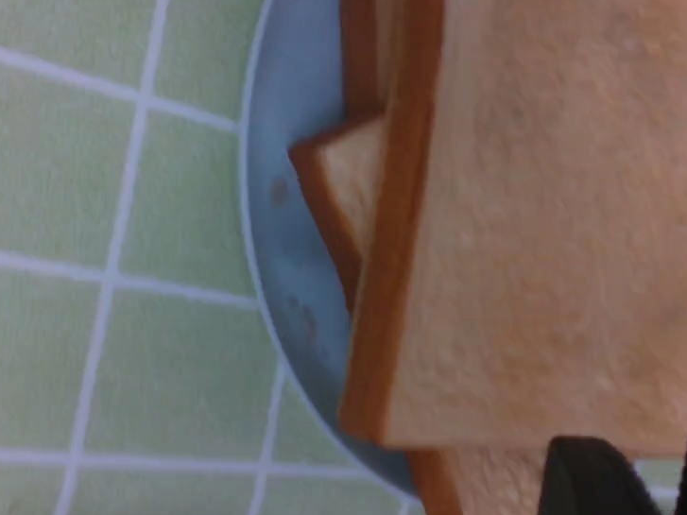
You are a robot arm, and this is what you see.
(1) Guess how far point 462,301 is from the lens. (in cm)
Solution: around 17.6 centimetres
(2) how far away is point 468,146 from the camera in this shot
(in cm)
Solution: around 17.5 centimetres
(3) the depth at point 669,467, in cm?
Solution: around 30.5 centimetres
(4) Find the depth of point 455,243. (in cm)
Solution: around 17.5 centimetres
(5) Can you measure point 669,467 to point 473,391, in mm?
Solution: around 160 millimetres
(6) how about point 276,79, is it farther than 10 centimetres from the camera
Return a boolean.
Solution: true
